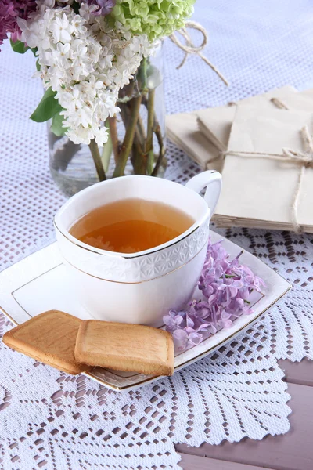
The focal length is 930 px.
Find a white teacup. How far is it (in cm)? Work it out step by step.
Location: (145, 268)
Edge pixels: (81, 302), (221, 177)
Apparent span = √((221 - 81)² + (302 - 177)²) = 188 px
Actual span ≈ 12.6 cm
Distance from the camera = focal length · actual span / apparent span = 930 · 12.6 / 188 = 62.3 cm
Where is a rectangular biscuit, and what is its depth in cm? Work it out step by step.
Location: (125, 347)
Edge pixels: (77, 339), (173, 356)
Apparent span = √((173 - 77)² + (356 - 339)²) = 97 px
Actual span ≈ 6.3 cm
Distance from the camera = focal length · actual span / apparent span = 930 · 6.3 / 97 = 60.4 cm
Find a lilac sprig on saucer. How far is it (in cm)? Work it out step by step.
Location: (214, 299)
Edge pixels: (175, 349), (242, 251)
Apparent span = √((242 - 175)² + (349 - 251)²) = 119 px
Actual span ≈ 8.2 cm
Distance from the camera = focal length · actual span / apparent span = 930 · 8.2 / 119 = 64.1 cm
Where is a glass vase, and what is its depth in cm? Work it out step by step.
Location: (123, 136)
Edge pixels: (62, 191), (163, 92)
Apparent span = √((163 - 62)² + (191 - 92)²) = 141 px
Actual span ≈ 11.6 cm
Distance from the camera = focal length · actual span / apparent span = 930 · 11.6 / 141 = 76.5 cm
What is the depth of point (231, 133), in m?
0.811
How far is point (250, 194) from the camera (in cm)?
75.2
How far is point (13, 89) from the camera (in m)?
0.986
